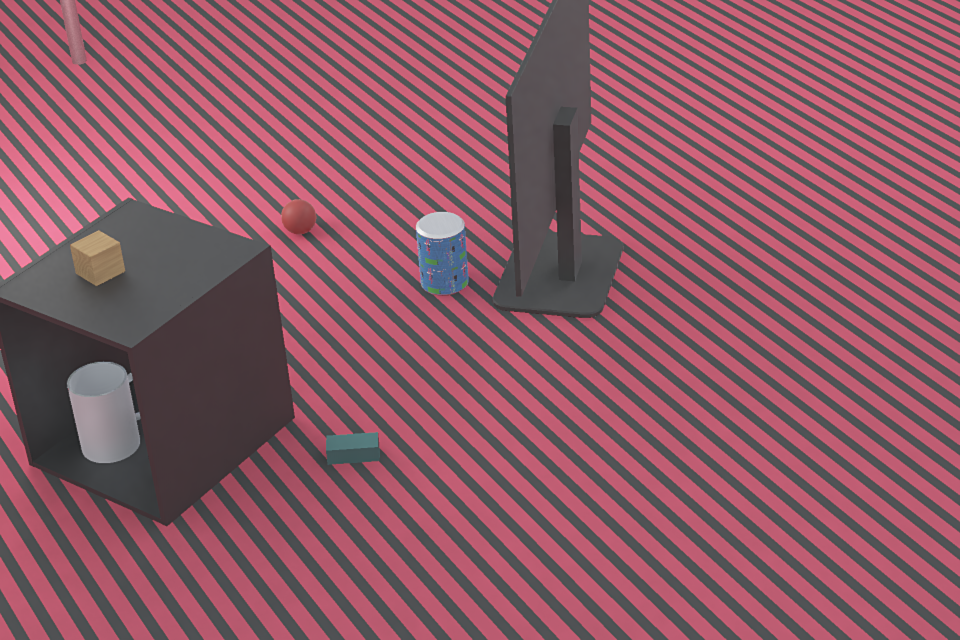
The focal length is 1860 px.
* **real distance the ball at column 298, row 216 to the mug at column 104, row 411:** 0.61 m
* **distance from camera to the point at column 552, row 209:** 2.75 m
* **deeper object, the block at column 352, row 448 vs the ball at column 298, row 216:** The ball
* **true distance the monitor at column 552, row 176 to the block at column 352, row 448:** 0.52 m
